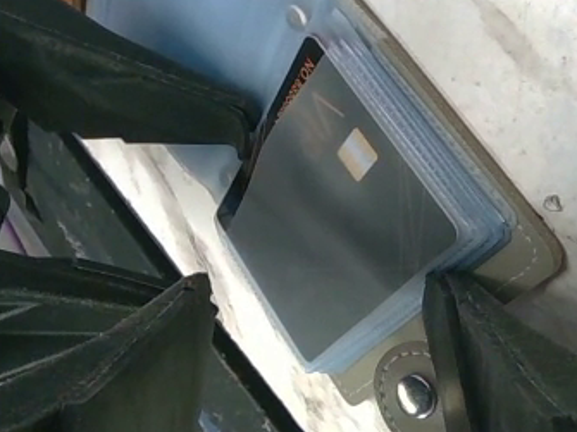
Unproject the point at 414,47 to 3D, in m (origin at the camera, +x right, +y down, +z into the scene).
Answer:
(0.025, -0.034, 0.134)

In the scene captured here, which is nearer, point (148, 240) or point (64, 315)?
point (64, 315)

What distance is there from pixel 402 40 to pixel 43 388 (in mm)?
92

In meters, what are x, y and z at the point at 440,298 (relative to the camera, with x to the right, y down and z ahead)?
(0.031, 0.017, 0.136)

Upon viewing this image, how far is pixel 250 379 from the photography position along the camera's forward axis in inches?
11.43

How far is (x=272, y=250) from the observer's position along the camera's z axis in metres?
0.192

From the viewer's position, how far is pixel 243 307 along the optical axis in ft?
0.833

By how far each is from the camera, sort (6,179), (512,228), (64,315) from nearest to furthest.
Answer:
(512,228) < (64,315) < (6,179)

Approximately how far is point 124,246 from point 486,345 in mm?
266

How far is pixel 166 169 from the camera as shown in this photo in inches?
10.26

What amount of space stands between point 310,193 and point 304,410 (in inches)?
4.44

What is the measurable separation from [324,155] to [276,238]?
4.0cm

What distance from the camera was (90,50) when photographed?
0.561 feet

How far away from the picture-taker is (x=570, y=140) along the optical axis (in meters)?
0.113

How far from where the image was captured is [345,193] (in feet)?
0.506

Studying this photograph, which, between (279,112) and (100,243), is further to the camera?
(100,243)

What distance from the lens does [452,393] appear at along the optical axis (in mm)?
139

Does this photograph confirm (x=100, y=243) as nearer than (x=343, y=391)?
No

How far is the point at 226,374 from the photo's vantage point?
0.303m

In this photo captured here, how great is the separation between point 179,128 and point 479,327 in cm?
11.2

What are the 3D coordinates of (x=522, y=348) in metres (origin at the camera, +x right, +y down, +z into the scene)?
(0.034, 0.019, 0.095)

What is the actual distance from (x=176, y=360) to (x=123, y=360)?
24 mm

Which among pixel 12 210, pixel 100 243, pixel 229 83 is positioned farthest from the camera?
pixel 12 210
